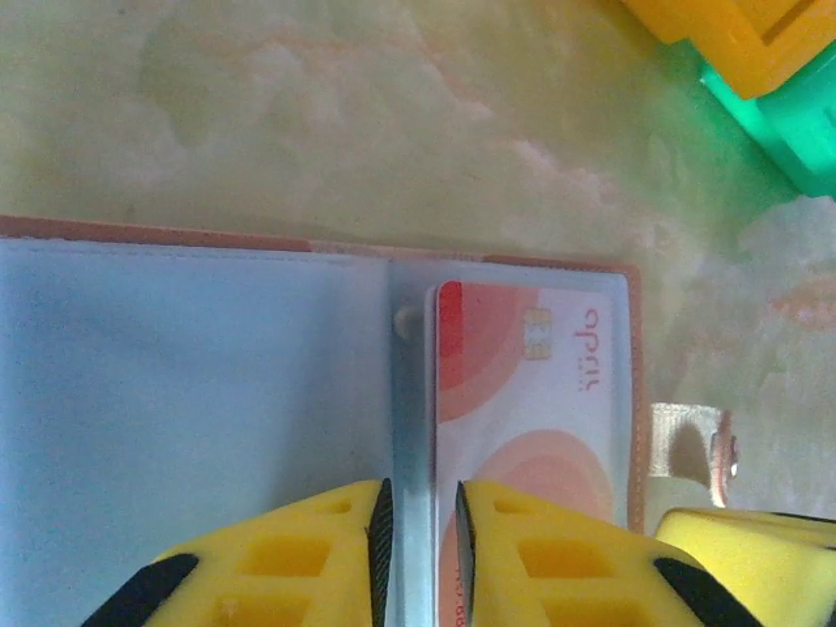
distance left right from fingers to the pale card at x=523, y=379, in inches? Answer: Right 0.8 inches.
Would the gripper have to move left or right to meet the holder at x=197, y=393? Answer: Left.
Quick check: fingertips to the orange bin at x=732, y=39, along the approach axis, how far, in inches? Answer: 3.1 inches.
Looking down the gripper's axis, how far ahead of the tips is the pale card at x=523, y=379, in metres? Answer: 0.020 metres.
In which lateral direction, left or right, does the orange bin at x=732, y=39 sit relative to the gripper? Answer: Right.
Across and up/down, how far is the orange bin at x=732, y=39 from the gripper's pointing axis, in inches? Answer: Right 3.0 inches; up 2.8 inches.
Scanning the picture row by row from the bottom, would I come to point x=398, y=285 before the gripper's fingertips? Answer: No.
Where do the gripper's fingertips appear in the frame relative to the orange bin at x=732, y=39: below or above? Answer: Below.
